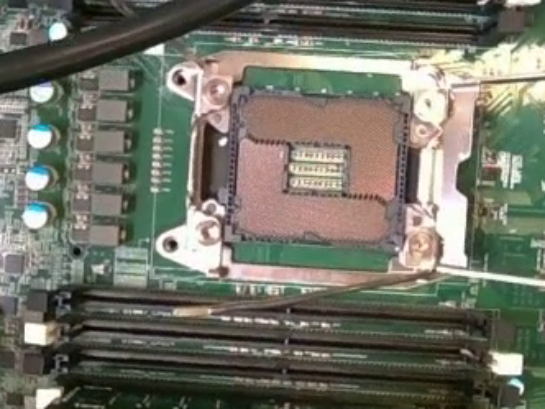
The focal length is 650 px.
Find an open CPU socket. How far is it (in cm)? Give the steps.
Pixel: (325, 163)
Endpoints: (188, 161), (455, 179)
Size in pixels = √((455 - 188)² + (179 - 161)²) = 268 px
Physical size ≈ 8.7 cm
Distance from the camera = focal length × physical size / size in pixels = 650 × 8.7 / 268 = 21.1 cm
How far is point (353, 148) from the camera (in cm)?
21.6
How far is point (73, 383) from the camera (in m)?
0.215
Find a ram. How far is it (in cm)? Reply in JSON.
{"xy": [268, 406], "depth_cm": 20.9}
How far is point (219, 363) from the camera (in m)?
0.218
